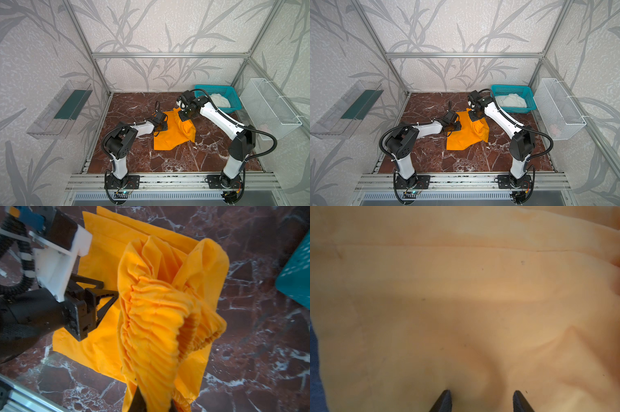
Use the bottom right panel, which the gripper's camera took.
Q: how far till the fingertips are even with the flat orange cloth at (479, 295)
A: 1.6 in
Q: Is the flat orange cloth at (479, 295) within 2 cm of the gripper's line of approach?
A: no
